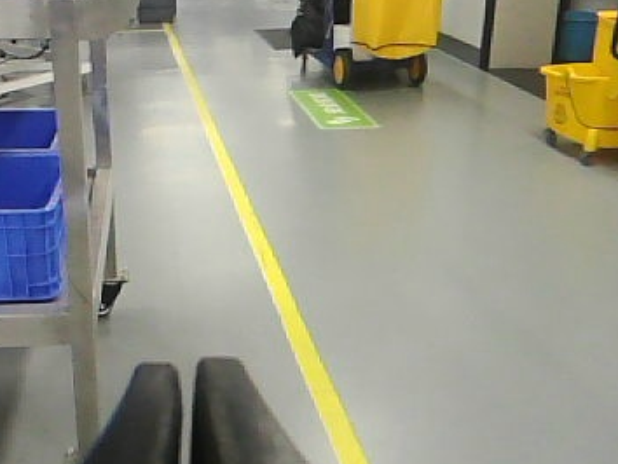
Operator: How much distance lies between point (x=299, y=187) and point (x=0, y=180), point to point in cm?
Robot: 159 cm
Operator: Can you tell me which is farther away, point (x=0, y=180) or point (x=196, y=145)?
Robot: Point (x=196, y=145)
Operator: What's the camera's distance to point (x=578, y=311) in cm?
Robot: 232 cm
Operator: Need depth of point (x=103, y=395) from the camera. Give it in cm.
Robot: 180 cm
Operator: How far does the camera sit from point (x=299, y=187) in cm?
Robot: 308 cm
Operator: Need the camera-distance difference: point (x=374, y=215) minus point (x=81, y=20). Give it in cm.
Robot: 171 cm
Operator: Say how far point (x=196, y=145) is from point (x=103, y=395). Give it in cm.
Robot: 183 cm
